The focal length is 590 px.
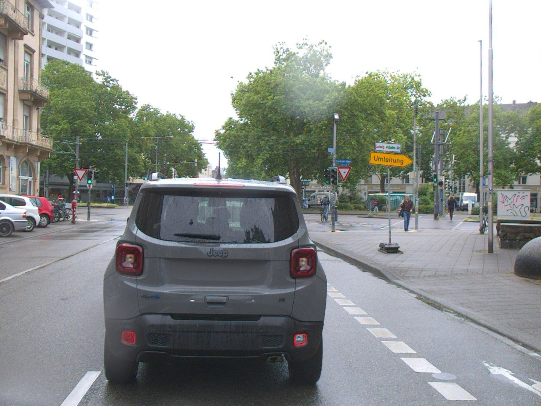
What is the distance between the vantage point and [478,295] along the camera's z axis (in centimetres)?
966

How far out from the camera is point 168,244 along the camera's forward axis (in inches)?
169

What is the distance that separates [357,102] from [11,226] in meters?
54.9

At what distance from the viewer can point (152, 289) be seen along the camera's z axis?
4.27 meters

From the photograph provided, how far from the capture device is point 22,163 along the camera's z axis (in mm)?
40780

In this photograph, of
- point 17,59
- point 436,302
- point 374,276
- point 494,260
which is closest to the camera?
point 436,302

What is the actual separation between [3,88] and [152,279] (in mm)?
37716

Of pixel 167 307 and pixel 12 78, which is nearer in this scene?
pixel 167 307

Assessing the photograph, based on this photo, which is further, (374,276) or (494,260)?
(494,260)

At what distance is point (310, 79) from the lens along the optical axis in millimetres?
74725

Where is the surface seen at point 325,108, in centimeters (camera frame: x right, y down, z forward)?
(649, -1058, 6904)

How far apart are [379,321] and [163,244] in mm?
4202

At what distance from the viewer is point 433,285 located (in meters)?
10.9

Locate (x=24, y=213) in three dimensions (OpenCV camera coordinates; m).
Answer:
(-9.53, 0.39, 22.52)

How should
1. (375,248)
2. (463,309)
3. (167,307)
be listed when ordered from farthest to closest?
1. (375,248)
2. (463,309)
3. (167,307)

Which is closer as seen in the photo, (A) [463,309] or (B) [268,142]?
(A) [463,309]

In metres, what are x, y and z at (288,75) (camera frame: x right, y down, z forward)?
(2.24, -15.02, 72.94)

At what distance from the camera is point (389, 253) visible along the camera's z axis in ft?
53.1

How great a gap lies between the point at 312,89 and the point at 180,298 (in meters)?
70.8

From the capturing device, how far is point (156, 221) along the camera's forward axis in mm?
4329

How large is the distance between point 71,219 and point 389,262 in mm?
25117

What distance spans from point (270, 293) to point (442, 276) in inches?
332

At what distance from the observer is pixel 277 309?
4.32 meters
